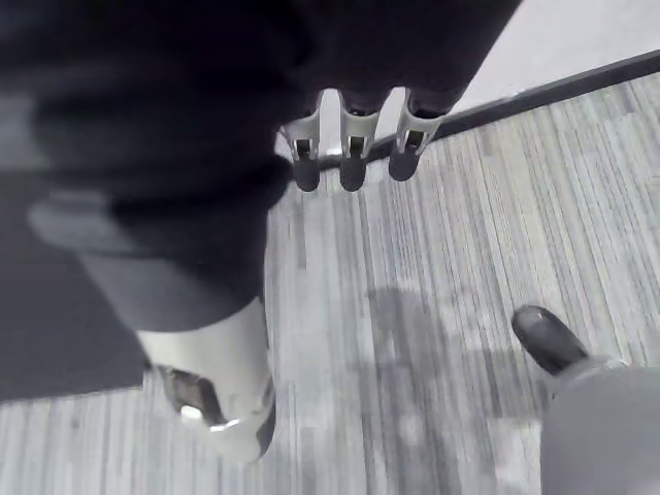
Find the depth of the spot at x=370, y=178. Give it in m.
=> 0.741 m
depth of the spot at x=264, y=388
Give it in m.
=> 0.087 m
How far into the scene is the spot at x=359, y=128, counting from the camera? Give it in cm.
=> 12.5 cm
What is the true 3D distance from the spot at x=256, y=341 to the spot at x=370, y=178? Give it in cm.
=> 70.8 cm
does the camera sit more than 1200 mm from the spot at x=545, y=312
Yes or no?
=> no
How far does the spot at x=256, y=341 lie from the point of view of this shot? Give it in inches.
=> 3.1 in
